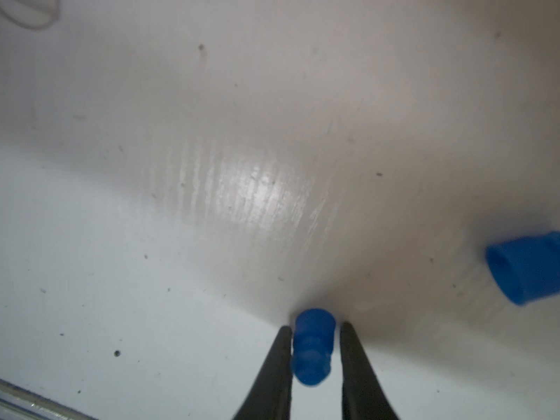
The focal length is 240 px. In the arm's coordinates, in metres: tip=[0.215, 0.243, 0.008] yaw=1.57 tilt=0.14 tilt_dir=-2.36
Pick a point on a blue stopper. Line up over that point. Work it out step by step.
Blue stopper: pixel (534, 266)
Spot straight below the gripper: (312, 339)
Offset right in the image ≈ 0.059 m
Offset up in the image ≈ 0.047 m
Image right, in the arm's axes = (cos(yaw), sin(yaw)) = (cos(1.57), sin(1.57)) = (0.001, 1.000)
Image up, in the arm's axes = (-sin(yaw), cos(yaw)) = (-1.000, 0.001)
Move = offset right × image right + offset up × image up = 0.059 × (0.001, 1.000) + 0.047 × (-1.000, 0.001) = (-0.047, 0.059) m
Goal = tip + move = (0.215, 0.243) + (-0.047, 0.059) = (0.168, 0.302) m
Distance to move = √((-0.047)² + 0.059²) = 0.075 m
Already lined up (within 0.02 m)? 0.075 ≥ 0.02, so no
